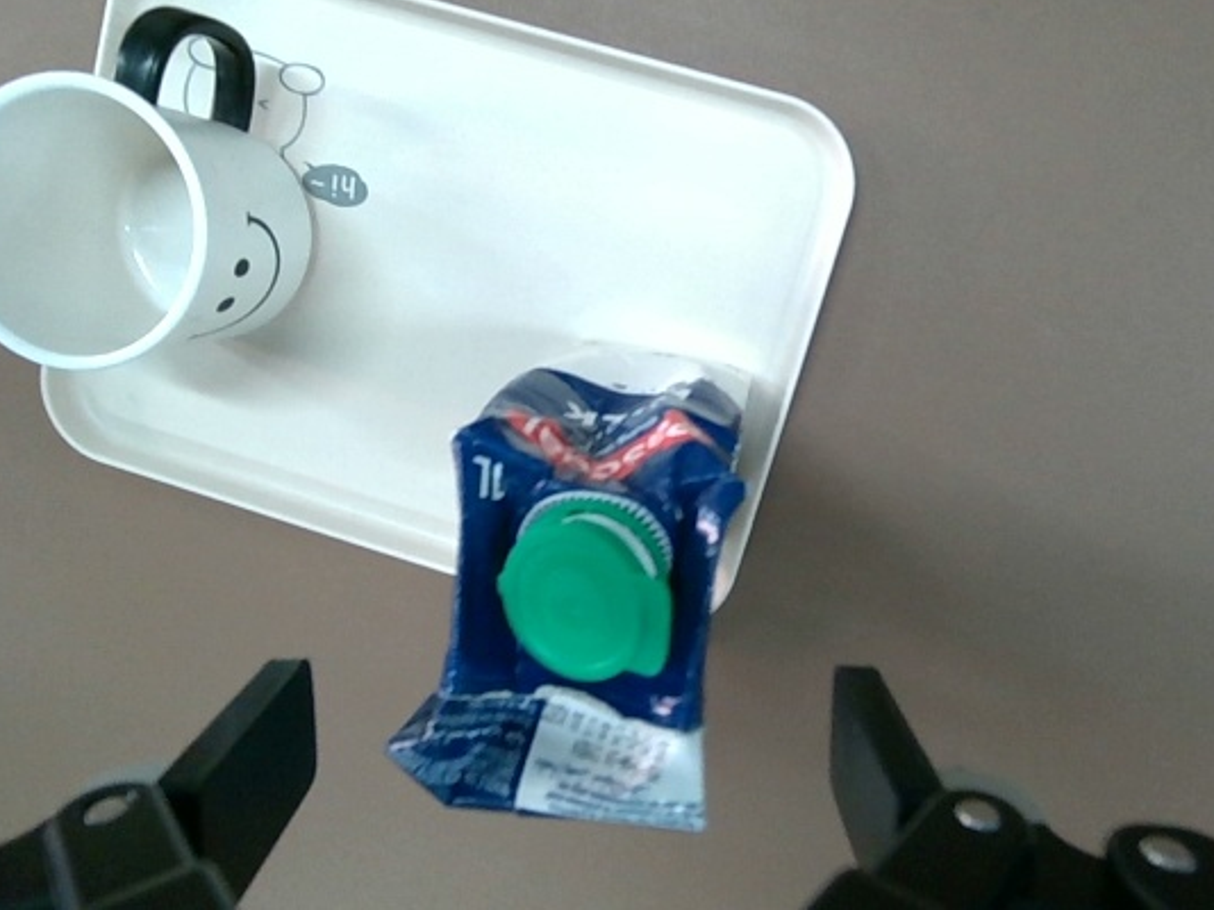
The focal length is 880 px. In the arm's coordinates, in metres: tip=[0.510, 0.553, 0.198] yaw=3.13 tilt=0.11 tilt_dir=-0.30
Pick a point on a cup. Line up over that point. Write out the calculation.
Cup: pixel (112, 226)
Spot straight below the gripper: (582, 688)
Error right in the image ≈ -0.219 m
Error up in the image ≈ 0.101 m
Image right, in the arm's axes = (cos(yaw), sin(yaw)) = (cos(3.13), sin(3.13)) = (-1.000, 0.012)
Image up, in the arm's axes = (-sin(yaw), cos(yaw)) = (-0.012, -1.000)
Move = error right × image right + error up × image up = -0.219 × (-1.000, 0.012) + 0.101 × (-0.012, -1.000) = (0.218, -0.104) m
Goal = tip + move = (0.510, 0.553) + (0.218, -0.104) = (0.728, 0.449) m
Distance to move = √(0.218² + (-0.104)²) = 0.242 m
Lined up to begin with (within 0.02 m)? 0.242 ≥ 0.02, so no
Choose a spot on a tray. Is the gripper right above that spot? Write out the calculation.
Tray: pixel (535, 194)
Spot straight below the gripper: (582, 688)
Error right in the image ≈ -0.049 m
Error up in the image ≈ 0.112 m
Image right, in the arm's axes = (cos(yaw), sin(yaw)) = (cos(3.13), sin(3.13)) = (-1.000, 0.012)
Image up, in the arm's axes = (-sin(yaw), cos(yaw)) = (-0.012, -1.000)
Move = error right × image right + error up × image up = -0.049 × (-1.000, 0.012) + 0.112 × (-0.012, -1.000) = (0.048, -0.113) m
Goal = tip + move = (0.510, 0.553) + (0.048, -0.113) = (0.558, 0.440) m
Distance to move = √(0.048² + (-0.113)²) = 0.123 m
Lined up (within 0.02 m)? 0.123 ≥ 0.02, so no
